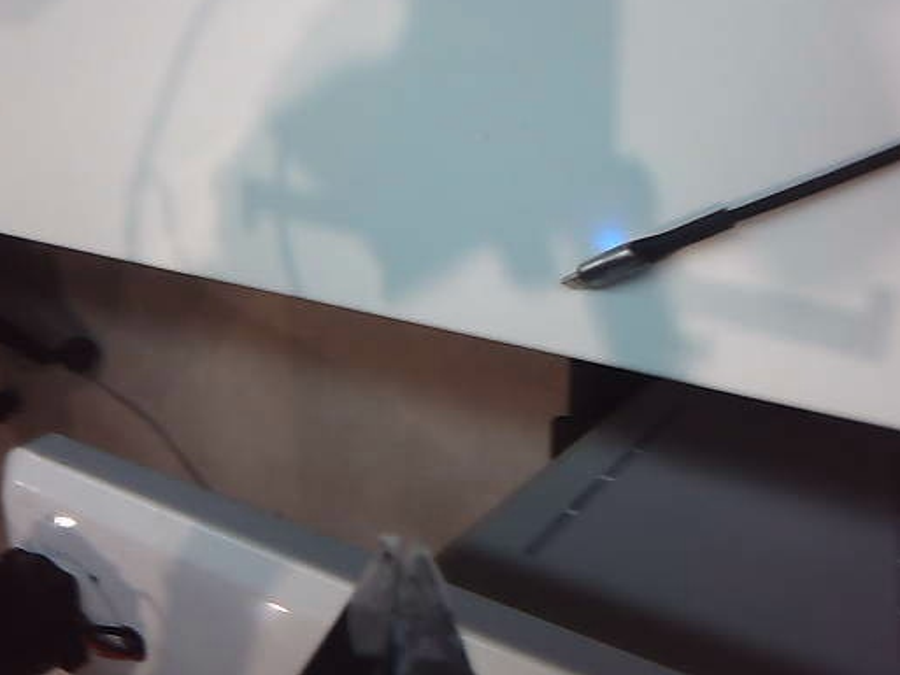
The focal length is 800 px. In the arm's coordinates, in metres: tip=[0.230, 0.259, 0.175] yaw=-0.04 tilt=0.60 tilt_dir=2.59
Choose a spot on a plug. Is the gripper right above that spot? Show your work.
Plug: pixel (637, 253)
Where the gripper would land: (723, 275)
Offset right in the image ≈ -0.021 m
Offset up in the image ≈ 0.004 m
Image right, in the arm's axes = (cos(yaw), sin(yaw)) = (cos(-0.04), sin(-0.04)) = (0.999, -0.040)
Image up, in the arm's axes = (-sin(yaw), cos(yaw)) = (0.040, 0.999)
Move = offset right × image right + offset up × image up = -0.021 × (0.999, -0.040) + 0.004 × (0.040, 0.999) = (-0.021, 0.005) m
Target = tip + move = (0.230, 0.259) + (-0.021, 0.005) = (0.209, 0.264) m
Length of the move = √((-0.021)² + 0.005²) = 0.022 m
Lined up (within 0.02 m)? 0.022 ≥ 0.02, so no
